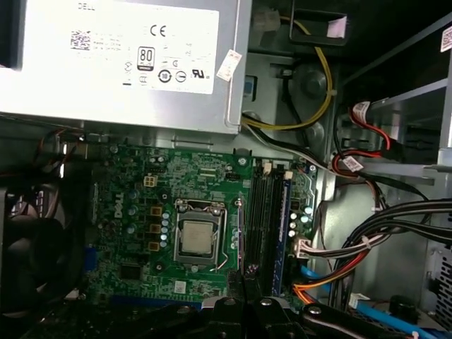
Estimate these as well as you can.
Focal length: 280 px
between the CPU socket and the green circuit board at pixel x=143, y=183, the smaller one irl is the CPU socket.
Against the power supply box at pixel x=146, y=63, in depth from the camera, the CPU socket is farther.
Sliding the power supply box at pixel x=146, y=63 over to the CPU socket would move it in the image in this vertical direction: down.
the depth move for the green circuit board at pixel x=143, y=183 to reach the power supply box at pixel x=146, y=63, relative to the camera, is closer
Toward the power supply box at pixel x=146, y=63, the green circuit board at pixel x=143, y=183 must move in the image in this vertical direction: up.
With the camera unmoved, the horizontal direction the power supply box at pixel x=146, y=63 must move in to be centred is right.
